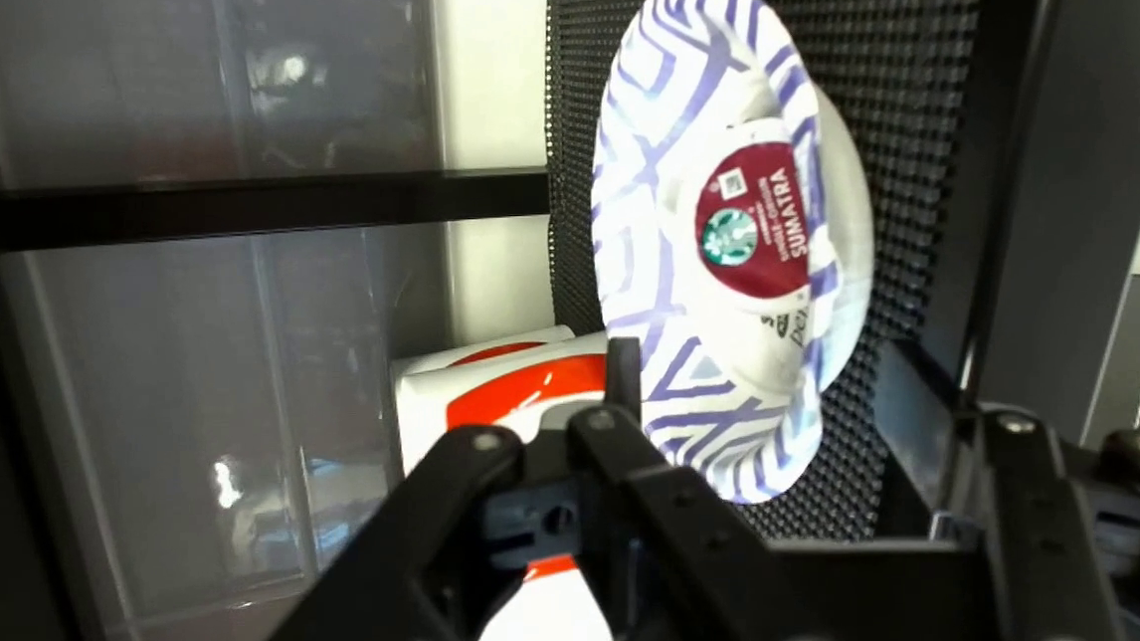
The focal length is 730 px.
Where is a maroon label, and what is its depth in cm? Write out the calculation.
Location: (758, 263)
Edge pixels: (738, 151), (762, 299)
Size in the image = sqrt((762 - 738)**2 + (299 - 151)**2) = 150 px
Actual size ~ 3.7 cm
Depth = focal length * actual size / size in the image = 730 * 3.7 / 150 = 18.0 cm
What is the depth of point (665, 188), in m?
0.258
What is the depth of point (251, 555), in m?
0.471
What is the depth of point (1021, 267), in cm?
16.3
